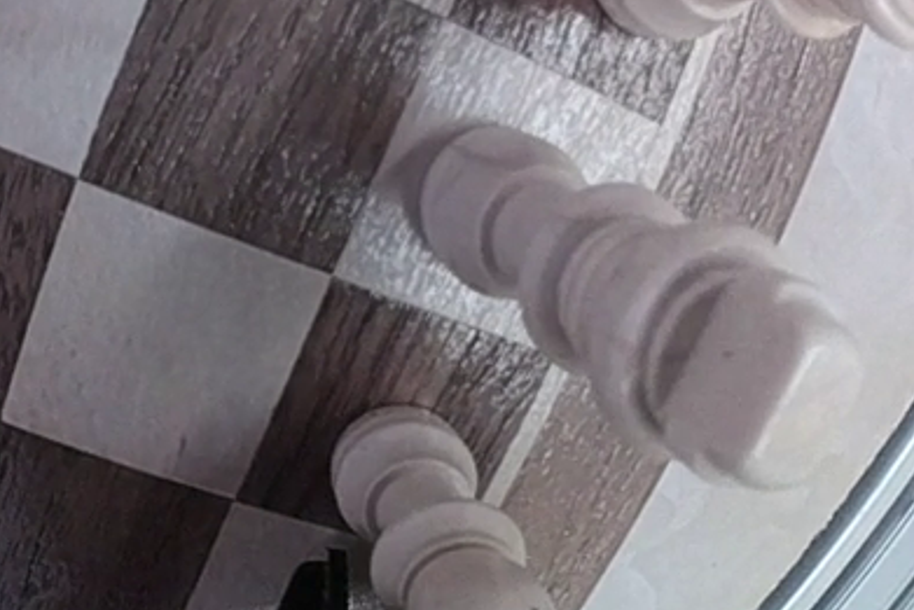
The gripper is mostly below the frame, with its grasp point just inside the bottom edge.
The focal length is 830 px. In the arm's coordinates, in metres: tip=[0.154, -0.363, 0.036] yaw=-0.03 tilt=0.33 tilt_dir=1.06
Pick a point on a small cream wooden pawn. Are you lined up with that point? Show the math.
Small cream wooden pawn: pixel (449, 569)
Going straight down, the gripper lands at: (360, 573)
Gap right in the picture: about 0.003 m
Gap up in the picture: about 0.020 m
Picture right, in the arm's axes = (cos(yaw), sin(yaw)) = (cos(-0.03), sin(-0.03)) = (1.000, -0.030)
Picture up, in the arm's axes = (-sin(yaw), cos(yaw)) = (0.030, 1.000)
Move = gap right * picture right + gap up * picture up = 0.003 * (1.000, -0.030) + 0.020 * (0.030, 1.000) = (0.004, 0.020) m
New position = tip + move = (0.154, -0.363) + (0.004, 0.020) = (0.158, -0.343) m
Length of the move = sqrt(0.004^2 + 0.020^2) = 0.02040 m
Lined up (within 0.02 m)? 0.02040 >= 0.02, so no
